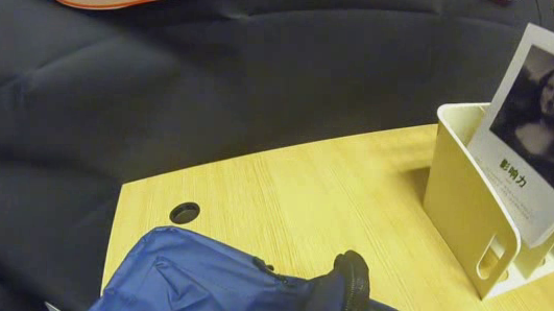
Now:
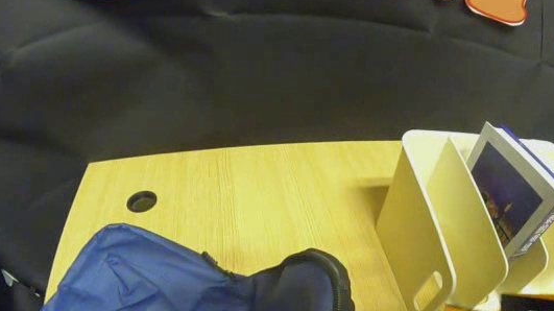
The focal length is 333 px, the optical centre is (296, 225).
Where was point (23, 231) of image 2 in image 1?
[63, 257]
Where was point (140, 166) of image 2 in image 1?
[176, 180]
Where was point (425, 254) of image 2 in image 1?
[478, 223]
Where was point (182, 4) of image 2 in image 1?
[199, 10]
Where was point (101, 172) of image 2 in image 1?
[137, 191]
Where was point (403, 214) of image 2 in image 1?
[450, 187]
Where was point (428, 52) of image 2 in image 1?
[439, 34]
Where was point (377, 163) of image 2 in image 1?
[411, 148]
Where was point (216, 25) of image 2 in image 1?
[236, 28]
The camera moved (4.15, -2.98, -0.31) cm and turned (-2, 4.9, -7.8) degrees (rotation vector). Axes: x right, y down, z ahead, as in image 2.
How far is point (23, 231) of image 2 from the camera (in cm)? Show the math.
Match in image 1: (63, 257)
Lens distortion: too large to triangulate
Depth by eye ≈ 57.6 cm
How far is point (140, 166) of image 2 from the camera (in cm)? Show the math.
Match in image 1: (176, 180)
Lens distortion: too large to triangulate
Depth by eye ≈ 64.4 cm
